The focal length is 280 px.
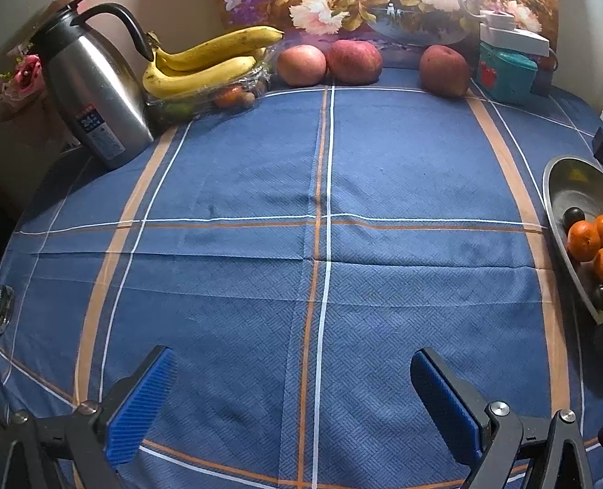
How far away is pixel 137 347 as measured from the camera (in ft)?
0.678

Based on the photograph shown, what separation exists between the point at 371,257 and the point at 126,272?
23.9cm

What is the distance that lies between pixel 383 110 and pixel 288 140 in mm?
129

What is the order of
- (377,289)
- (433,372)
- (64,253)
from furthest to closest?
(64,253) → (377,289) → (433,372)

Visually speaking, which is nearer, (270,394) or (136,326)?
(270,394)

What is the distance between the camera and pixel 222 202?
274 mm

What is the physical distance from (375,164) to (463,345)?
0.617ft

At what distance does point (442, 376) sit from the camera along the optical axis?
0.082m

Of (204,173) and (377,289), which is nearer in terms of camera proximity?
(377,289)

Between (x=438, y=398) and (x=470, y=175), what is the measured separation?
245mm

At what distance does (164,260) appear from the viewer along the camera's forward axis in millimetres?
250

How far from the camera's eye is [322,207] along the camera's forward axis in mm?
251

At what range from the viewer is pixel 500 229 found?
0.214m

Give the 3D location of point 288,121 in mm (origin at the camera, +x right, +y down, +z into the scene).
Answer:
(-15, -155, 329)

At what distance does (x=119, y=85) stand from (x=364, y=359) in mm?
443

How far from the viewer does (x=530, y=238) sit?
0.204 metres

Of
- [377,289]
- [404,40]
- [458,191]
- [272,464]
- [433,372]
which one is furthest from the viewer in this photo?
[404,40]

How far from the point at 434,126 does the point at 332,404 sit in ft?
1.031

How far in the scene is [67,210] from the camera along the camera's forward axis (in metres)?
0.334

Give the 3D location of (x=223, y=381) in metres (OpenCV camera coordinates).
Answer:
(-0.058, 0.101, 0.185)

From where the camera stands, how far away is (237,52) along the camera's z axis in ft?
1.067

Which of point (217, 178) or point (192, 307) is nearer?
point (192, 307)

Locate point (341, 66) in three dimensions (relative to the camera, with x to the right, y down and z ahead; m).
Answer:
(0.059, -0.254, 0.339)
